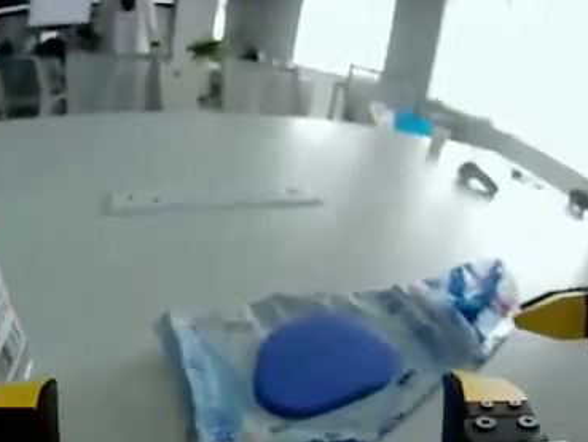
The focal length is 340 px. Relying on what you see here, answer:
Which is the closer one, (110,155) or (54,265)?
(54,265)

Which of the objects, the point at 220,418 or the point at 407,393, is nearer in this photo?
the point at 220,418

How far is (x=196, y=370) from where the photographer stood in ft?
0.59

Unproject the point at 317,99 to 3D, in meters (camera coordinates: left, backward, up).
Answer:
(-0.289, -3.530, 1.313)

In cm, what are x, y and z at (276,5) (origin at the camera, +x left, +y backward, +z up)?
(13.4, -419.2, 311.1)

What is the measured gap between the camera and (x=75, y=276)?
0.820 ft

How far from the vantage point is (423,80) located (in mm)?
2541

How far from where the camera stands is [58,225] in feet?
1.01

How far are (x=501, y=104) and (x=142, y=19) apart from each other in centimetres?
263.5

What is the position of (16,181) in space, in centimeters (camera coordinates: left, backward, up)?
(40.4, -37.4, 6.6)

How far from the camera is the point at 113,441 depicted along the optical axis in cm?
14.1

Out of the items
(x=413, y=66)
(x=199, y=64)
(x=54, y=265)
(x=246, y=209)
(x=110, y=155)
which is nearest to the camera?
(x=54, y=265)

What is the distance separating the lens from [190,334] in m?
0.20

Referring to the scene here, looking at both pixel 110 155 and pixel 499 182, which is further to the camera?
pixel 499 182

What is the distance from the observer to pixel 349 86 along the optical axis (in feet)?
5.84

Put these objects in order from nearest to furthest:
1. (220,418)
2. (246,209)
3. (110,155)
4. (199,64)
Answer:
(220,418), (246,209), (110,155), (199,64)

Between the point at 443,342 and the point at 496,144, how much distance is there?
2.33m

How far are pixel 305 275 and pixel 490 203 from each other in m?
0.62

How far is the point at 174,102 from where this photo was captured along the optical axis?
9.161 ft

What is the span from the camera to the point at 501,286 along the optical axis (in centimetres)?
39.0

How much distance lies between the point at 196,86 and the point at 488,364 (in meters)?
3.28

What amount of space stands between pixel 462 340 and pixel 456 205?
0.44m

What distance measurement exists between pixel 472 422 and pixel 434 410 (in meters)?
0.17
